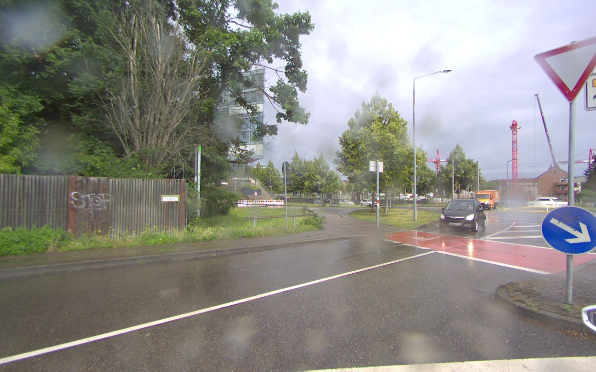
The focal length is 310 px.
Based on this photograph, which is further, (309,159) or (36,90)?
(309,159)

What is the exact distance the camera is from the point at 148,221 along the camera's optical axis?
33.4 feet

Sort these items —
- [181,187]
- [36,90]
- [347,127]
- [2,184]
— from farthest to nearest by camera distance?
[347,127]
[36,90]
[181,187]
[2,184]

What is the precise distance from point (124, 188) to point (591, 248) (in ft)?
36.5

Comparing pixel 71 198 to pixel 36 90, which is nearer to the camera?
pixel 71 198

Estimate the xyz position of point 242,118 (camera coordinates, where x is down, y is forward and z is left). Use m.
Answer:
(-3.33, 15.23, 2.89)

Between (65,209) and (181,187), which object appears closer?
(65,209)

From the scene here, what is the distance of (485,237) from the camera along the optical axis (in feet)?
14.2

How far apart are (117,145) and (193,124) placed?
3.17 metres

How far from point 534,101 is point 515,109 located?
24 centimetres

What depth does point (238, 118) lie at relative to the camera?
15.1 meters

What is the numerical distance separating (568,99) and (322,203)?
2142 inches

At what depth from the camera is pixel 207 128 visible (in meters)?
14.3

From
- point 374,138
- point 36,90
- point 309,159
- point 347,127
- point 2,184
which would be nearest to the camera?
point 2,184

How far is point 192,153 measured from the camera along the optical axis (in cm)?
1273

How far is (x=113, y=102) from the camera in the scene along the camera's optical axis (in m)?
10.6

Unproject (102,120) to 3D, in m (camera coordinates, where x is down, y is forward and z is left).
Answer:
(-2.55, 11.91, 7.72)

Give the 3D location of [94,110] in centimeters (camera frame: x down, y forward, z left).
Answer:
(-280, 1146, 772)

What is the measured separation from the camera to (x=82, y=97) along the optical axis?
485 inches

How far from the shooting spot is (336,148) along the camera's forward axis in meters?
35.1

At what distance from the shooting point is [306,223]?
15.1 m

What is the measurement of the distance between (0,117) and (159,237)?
6137mm

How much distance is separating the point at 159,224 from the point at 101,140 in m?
5.80
